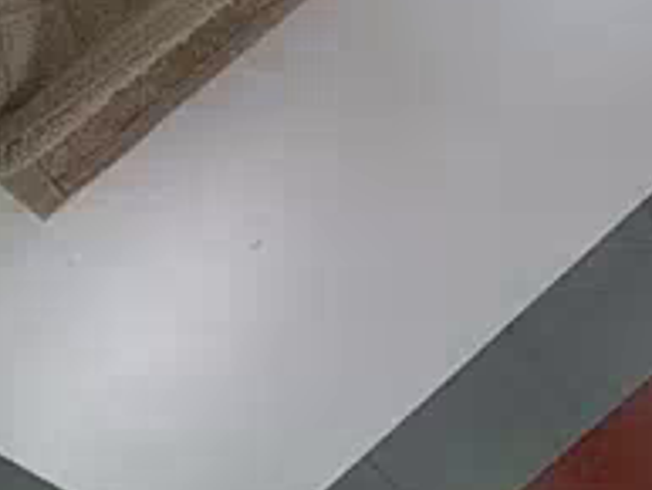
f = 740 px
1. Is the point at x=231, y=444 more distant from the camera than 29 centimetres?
Yep
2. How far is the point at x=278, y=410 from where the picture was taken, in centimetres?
I'd estimate 40.0 centimetres.
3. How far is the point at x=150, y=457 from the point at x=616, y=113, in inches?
Looks like 11.7 inches.
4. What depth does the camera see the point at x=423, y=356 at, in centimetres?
Somewhere near 42.5 centimetres.
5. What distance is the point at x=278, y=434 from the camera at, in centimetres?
40.8 centimetres.
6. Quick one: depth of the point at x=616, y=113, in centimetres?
The depth is 40.0 centimetres.
